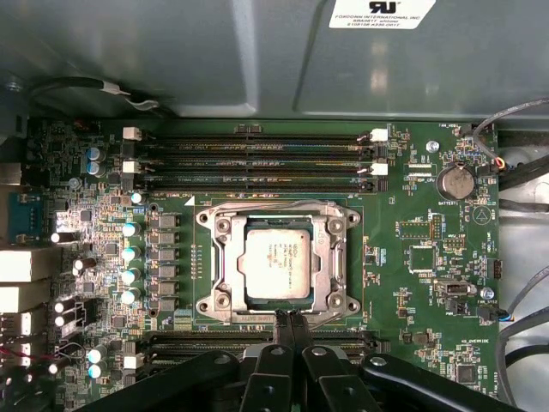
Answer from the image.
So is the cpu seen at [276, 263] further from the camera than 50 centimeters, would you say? nope
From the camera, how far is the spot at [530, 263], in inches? 9.3 inches
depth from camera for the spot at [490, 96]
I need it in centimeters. 18.2 centimeters
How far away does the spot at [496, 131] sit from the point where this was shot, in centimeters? 22.1 centimeters
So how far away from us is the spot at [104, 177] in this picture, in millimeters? 218 millimeters
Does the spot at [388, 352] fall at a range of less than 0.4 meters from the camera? yep
